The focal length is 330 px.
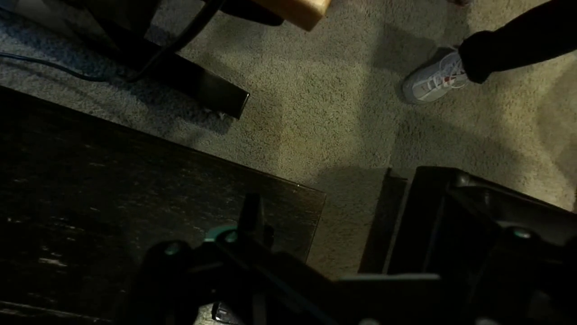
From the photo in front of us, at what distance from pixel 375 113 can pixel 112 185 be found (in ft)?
2.490

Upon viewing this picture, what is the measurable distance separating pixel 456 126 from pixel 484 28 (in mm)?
343

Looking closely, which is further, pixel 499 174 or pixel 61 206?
pixel 499 174

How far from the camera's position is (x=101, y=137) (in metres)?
0.461

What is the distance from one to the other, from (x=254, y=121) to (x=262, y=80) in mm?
115

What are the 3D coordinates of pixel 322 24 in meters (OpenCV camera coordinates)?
(0.091, -0.404, 0.955)

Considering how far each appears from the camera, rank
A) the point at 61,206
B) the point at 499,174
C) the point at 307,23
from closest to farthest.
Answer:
the point at 307,23 < the point at 61,206 < the point at 499,174

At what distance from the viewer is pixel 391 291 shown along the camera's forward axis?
0.091 m

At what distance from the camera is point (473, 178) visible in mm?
759

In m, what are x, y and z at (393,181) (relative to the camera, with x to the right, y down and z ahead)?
(0.315, 0.054, 1.014)

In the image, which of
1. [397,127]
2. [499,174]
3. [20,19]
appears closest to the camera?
[20,19]

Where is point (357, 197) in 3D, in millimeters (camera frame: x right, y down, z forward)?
(199, 99, 986)

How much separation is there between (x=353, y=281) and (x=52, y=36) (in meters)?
0.978

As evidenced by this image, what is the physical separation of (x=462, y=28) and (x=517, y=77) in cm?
26.3

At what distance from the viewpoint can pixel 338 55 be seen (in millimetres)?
969

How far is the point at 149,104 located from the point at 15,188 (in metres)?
0.453

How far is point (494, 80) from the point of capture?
1107mm

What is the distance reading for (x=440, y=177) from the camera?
791 millimetres

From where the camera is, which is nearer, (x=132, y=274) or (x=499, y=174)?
(x=132, y=274)

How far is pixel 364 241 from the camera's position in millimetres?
990

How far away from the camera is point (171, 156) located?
0.483 metres

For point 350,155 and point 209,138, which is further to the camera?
point 350,155

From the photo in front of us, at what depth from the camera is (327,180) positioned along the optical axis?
3.163 ft
